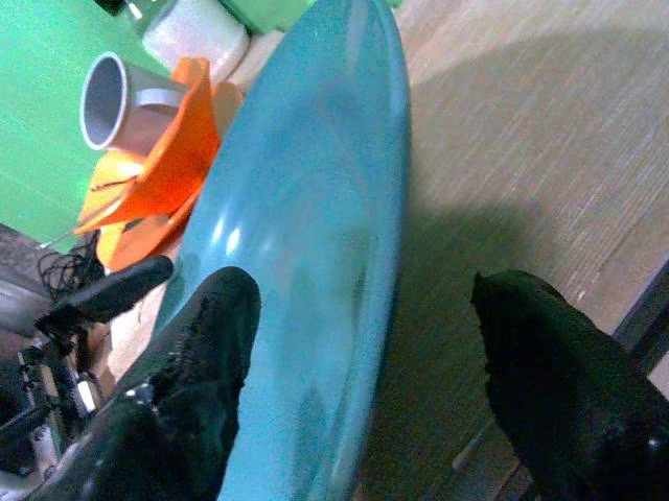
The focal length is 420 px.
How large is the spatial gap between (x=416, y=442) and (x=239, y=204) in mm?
152

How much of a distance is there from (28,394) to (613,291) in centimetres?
24.6

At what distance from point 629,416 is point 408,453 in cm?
8.3

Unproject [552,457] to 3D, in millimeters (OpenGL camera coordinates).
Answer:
(36, -35, -70)

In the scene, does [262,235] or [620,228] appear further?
[262,235]

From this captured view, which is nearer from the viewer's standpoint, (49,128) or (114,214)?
(114,214)

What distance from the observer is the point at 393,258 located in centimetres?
6.5

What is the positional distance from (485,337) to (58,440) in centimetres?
20.3

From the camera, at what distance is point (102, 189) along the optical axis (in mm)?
415

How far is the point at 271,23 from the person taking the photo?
0.450m

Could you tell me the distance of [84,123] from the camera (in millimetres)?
379

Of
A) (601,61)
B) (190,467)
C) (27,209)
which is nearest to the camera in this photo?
(190,467)

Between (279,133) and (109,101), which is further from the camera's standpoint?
(109,101)

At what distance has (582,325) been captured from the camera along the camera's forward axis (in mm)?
71

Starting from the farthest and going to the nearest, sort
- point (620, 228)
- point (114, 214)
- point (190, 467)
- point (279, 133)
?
point (114, 214) > point (279, 133) > point (620, 228) > point (190, 467)

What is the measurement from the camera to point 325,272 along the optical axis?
0.529 feet

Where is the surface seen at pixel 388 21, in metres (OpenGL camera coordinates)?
(0.013, 0.054, -0.101)

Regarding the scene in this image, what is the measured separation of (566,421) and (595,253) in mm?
75

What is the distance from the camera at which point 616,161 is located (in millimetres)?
134

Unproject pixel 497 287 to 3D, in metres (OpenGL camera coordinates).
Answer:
(0.034, -0.009, -0.089)

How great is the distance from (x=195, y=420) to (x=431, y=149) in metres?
0.158

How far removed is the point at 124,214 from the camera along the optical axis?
0.321m

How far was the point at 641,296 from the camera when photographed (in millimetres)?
114
